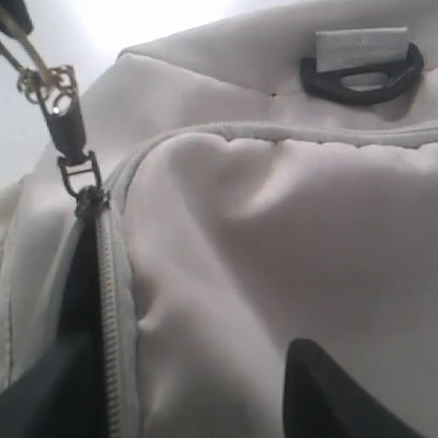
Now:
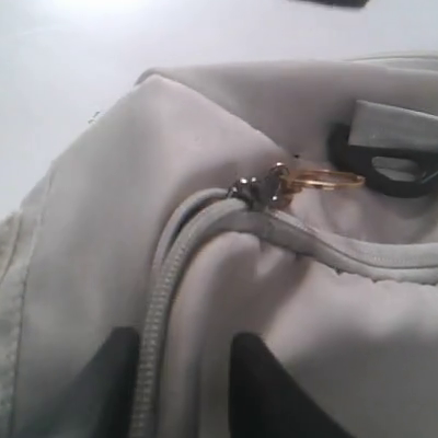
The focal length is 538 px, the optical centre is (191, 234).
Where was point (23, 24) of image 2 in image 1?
[54, 56]
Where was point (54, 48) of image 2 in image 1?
[81, 69]
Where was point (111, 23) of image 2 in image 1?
[127, 36]
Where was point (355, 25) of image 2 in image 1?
out of view
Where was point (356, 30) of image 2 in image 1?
out of view
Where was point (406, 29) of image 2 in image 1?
out of view
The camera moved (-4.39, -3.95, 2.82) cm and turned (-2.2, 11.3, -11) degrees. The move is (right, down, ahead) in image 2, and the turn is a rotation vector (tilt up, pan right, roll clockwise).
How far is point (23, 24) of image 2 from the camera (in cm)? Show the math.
Match in image 1: (54, 56)
Lens distortion: small
Corrected for the turn = (54, 56) rotated by (2.2, -11.3, 11) degrees = (-26, -16)
Parallax in x = -26 - 23 = -49 px
Pixels from centre = -26 - 191 = -217 px
Depth = (focal length * move right - pixels from centre * move ahead) / parallax = (538 * (-4.39) - (-217) * 2.82) / (-49) = (-2361.82 - (-611.94)) / (-49) = -1749.88 / (-49) = 35.7 cm
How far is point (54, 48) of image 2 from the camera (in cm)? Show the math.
Match in image 1: (81, 69)
Lens distortion: small
Corrected for the turn = (81, 69) rotated by (2.2, -11.3, 11) degrees = (2, 6)
Parallax in x = 2 - 54 = -52 px
Pixels from centre = 2 - 191 = -189 px
Depth = (focal length * move right - pixels from centre * move ahead) / parallax = (538 * (-4.39) - (-189) * 2.82) / (-52) = (-2361.82 - (-532.98)) / (-52) = -1828.84 / (-52) = 35.2 cm
